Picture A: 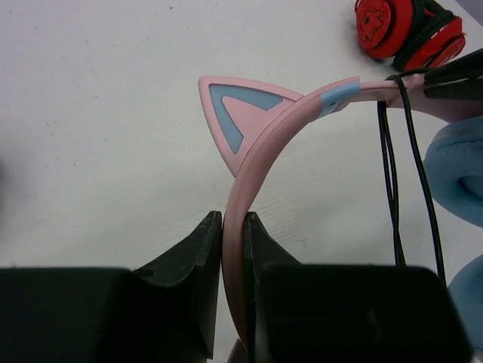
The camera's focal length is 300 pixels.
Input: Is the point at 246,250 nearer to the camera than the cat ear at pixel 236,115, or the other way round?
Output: the point at 246,250
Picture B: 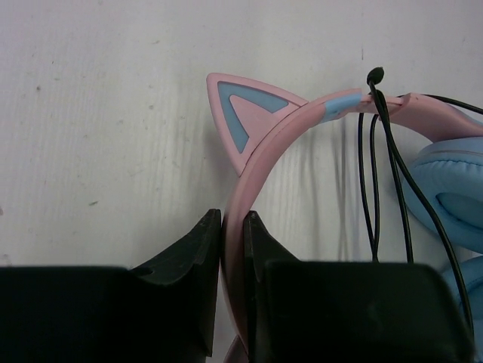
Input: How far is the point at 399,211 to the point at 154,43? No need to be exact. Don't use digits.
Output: one hundred ninety-seven millimetres
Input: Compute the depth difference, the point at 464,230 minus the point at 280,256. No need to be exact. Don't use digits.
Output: ninety-two millimetres
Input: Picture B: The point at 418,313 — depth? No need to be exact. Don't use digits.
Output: thirty-one millimetres
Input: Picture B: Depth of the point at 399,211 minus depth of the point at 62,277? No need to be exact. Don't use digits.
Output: one hundred seventy-one millimetres
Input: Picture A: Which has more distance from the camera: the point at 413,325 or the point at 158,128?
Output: the point at 158,128
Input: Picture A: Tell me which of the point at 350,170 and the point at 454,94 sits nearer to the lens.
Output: the point at 454,94
